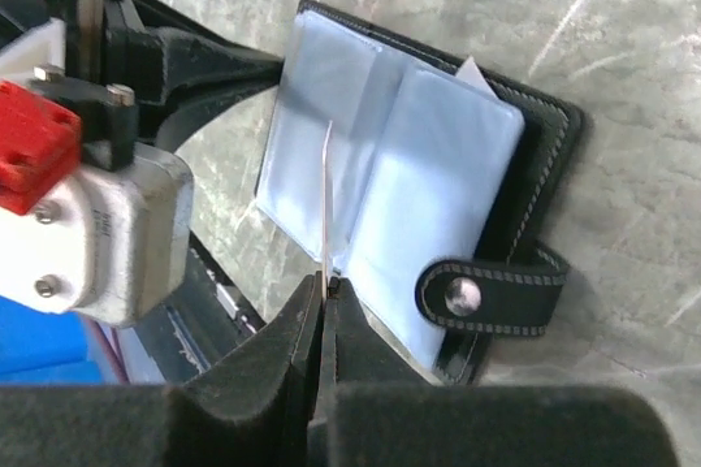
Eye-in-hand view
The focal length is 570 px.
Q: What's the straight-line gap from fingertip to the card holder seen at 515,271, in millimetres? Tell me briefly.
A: From the end effector fingertips to the card holder seen at 515,271 it is 55 millimeters.
